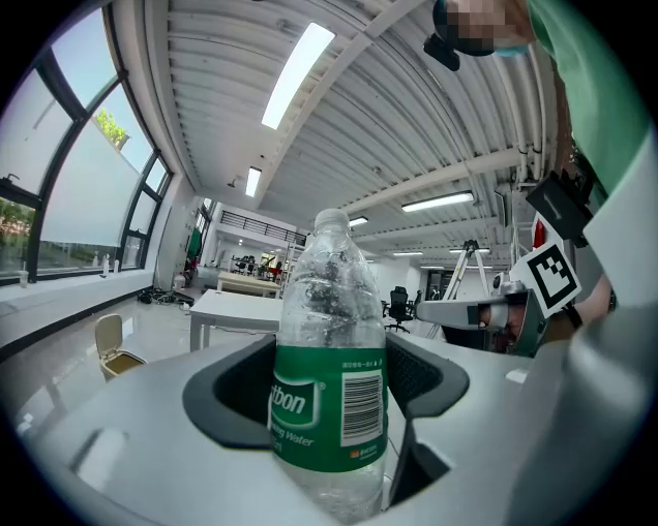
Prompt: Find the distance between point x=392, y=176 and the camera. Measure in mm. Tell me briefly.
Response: The depth of point x=392, y=176 is 2200 millimeters.

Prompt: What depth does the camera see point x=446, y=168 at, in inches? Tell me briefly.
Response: The camera is separated from point x=446, y=168 by 65.7 inches.

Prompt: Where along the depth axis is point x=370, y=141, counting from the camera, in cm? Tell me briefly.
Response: From the lens, point x=370, y=141 is about 162.2 centimeters away.

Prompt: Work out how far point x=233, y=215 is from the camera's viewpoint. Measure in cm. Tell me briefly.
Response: The z-distance from the camera to point x=233, y=215 is 460.8 centimeters.

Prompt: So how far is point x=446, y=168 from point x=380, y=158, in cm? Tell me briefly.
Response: A straight line from point x=446, y=168 to point x=380, y=158 would be 94.7 centimeters long.

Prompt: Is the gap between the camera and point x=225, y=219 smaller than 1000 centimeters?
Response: Yes.

